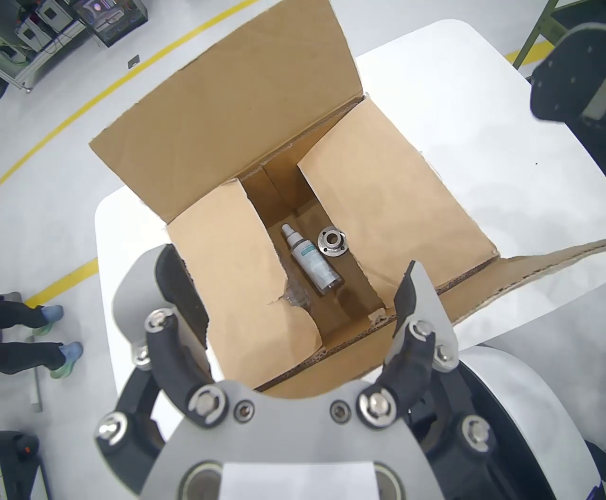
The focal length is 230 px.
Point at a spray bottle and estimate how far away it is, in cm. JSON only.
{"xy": [309, 258], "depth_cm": 36.8}
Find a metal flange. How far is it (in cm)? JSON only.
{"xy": [332, 239], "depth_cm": 39.2}
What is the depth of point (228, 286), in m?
0.26
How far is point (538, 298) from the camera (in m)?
0.31
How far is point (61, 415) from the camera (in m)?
1.18
